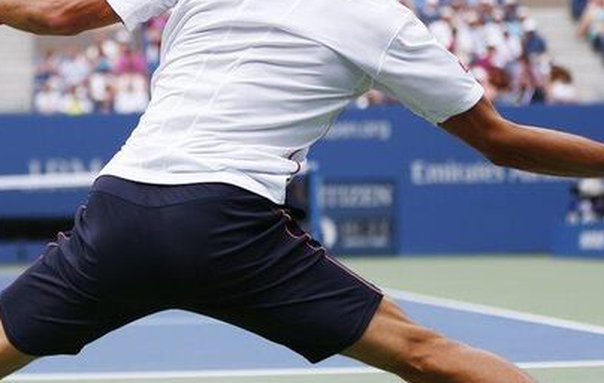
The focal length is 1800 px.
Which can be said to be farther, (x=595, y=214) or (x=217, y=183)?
(x=595, y=214)

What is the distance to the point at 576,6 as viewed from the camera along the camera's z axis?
30.7 m

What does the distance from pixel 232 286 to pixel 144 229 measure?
11.1 inches

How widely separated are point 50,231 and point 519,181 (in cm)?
625

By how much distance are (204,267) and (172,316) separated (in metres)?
9.15

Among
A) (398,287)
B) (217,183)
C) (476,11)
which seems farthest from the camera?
(476,11)

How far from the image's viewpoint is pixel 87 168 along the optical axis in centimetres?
2314

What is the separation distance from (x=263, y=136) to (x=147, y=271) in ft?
1.53

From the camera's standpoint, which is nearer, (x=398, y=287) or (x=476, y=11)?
(x=398, y=287)

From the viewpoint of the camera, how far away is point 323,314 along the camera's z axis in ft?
15.7

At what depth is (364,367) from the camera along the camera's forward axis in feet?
30.3

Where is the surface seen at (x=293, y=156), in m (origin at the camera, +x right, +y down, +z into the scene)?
(-0.02, -0.09, 4.85)

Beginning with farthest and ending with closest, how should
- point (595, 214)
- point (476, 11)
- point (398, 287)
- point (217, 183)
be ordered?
point (476, 11)
point (595, 214)
point (398, 287)
point (217, 183)

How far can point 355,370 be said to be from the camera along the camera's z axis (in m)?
9.06

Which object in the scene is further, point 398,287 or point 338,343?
point 398,287

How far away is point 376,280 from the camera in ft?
61.2

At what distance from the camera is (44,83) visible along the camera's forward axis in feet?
87.1

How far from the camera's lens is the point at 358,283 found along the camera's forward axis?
4.87m

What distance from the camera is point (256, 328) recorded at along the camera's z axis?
489cm

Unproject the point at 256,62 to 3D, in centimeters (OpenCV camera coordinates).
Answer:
(-12, -34, 472)

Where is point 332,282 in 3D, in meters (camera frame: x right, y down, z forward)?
(0.08, 0.24, 4.84)

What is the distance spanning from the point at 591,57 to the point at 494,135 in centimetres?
2446

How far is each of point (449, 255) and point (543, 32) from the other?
287 inches
